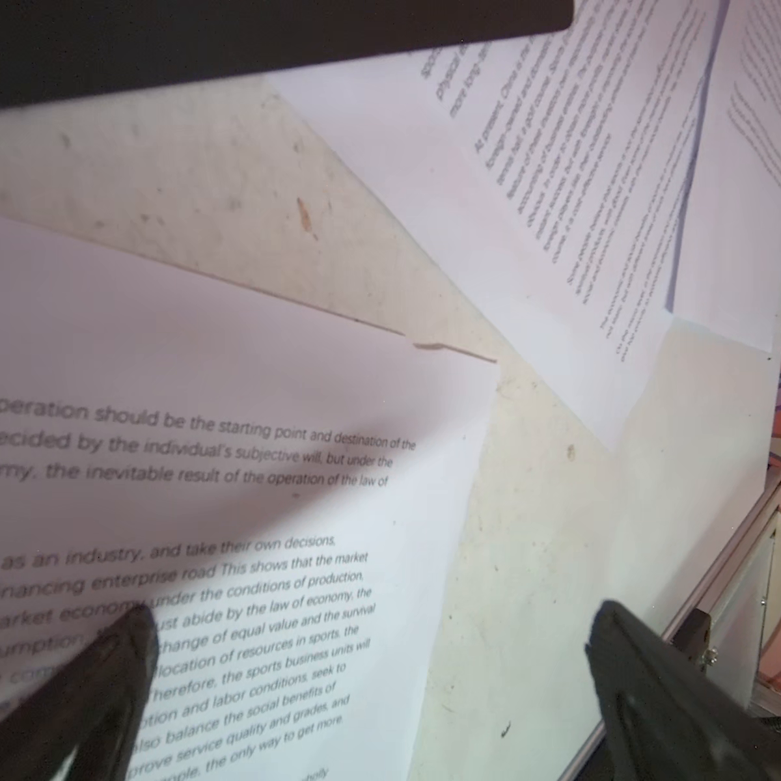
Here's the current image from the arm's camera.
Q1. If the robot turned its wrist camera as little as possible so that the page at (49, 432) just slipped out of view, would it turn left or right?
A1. right

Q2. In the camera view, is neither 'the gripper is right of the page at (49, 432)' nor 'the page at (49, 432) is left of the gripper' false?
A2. yes

